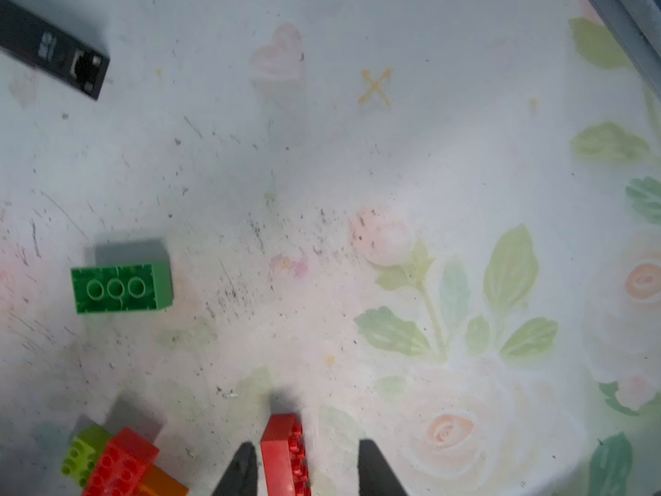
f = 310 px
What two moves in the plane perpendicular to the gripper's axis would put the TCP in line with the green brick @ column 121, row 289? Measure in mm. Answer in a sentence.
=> The sideways and vertical offset from the gripper's axis to the green brick @ column 121, row 289 is 134 mm left and 24 mm down.
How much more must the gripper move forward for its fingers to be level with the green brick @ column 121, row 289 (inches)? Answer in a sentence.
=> The approach-axis offset between the TCP and the green brick @ column 121, row 289 is 5.5 in.
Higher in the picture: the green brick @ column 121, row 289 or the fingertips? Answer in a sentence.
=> In the picture, the green brick @ column 121, row 289 appears higher than the fingertips.
